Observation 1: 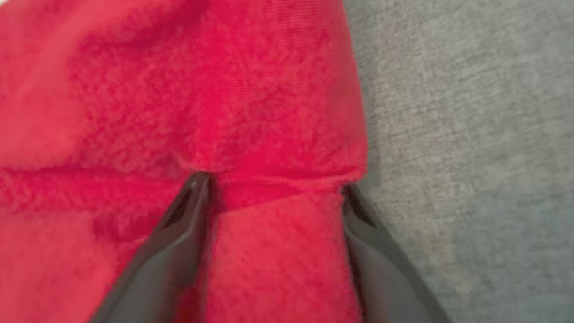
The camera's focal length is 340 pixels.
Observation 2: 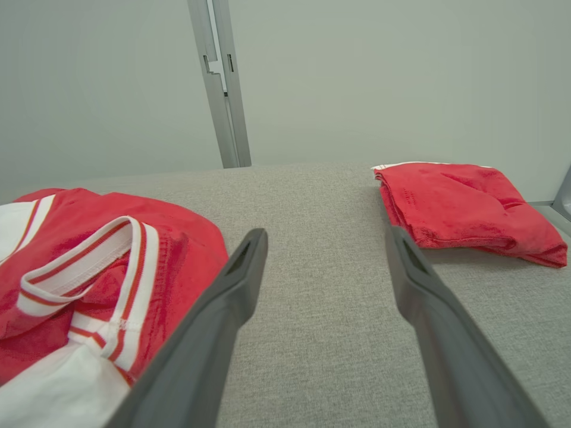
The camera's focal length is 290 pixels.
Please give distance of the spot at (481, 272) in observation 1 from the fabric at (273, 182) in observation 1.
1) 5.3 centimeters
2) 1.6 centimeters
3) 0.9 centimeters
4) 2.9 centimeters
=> 1)
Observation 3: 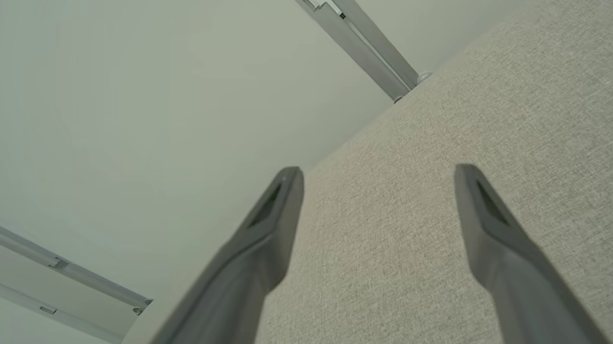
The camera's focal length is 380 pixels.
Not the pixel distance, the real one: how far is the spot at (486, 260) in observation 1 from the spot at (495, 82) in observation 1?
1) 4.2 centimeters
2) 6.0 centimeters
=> 1)
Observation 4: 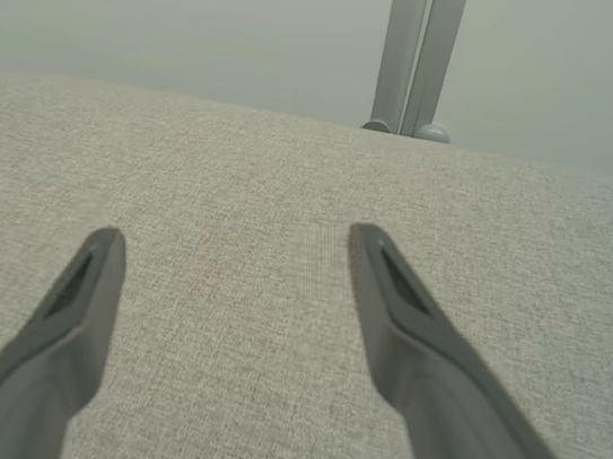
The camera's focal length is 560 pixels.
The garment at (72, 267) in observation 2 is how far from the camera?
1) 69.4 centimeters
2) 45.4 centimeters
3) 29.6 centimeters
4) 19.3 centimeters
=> 4)
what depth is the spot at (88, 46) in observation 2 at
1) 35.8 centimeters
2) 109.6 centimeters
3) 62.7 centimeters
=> 3)
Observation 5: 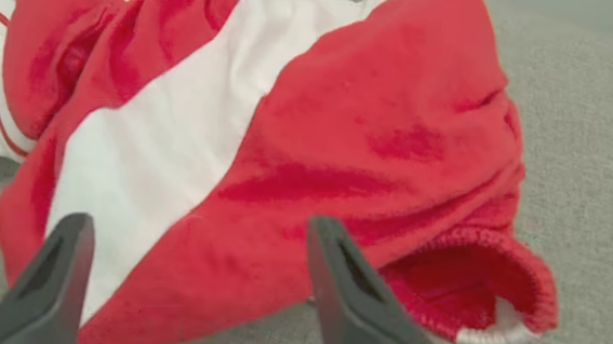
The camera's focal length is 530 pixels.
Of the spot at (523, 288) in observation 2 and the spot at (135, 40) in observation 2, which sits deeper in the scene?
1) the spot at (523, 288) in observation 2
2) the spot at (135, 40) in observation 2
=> 2)
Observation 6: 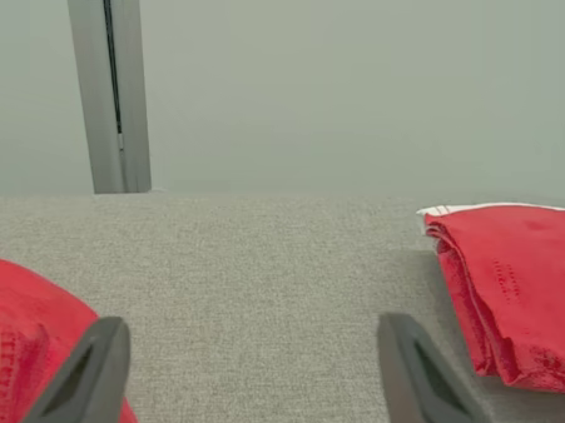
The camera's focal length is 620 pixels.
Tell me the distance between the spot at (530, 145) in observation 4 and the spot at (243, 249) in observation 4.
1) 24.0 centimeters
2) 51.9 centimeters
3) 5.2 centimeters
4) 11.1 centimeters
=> 2)
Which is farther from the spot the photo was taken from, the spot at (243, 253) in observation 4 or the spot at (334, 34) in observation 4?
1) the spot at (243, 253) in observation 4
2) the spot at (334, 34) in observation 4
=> 2)
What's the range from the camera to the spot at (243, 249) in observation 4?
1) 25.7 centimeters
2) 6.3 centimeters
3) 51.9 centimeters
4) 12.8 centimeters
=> 1)
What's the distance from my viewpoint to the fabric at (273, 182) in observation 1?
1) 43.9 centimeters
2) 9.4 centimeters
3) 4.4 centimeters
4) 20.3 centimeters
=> 2)
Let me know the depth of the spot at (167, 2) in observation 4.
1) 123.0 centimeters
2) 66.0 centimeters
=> 2)
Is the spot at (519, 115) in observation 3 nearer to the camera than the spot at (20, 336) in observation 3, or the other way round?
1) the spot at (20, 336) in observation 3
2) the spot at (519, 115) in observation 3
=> 2)
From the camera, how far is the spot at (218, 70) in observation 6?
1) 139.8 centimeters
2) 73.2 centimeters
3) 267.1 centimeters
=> 2)
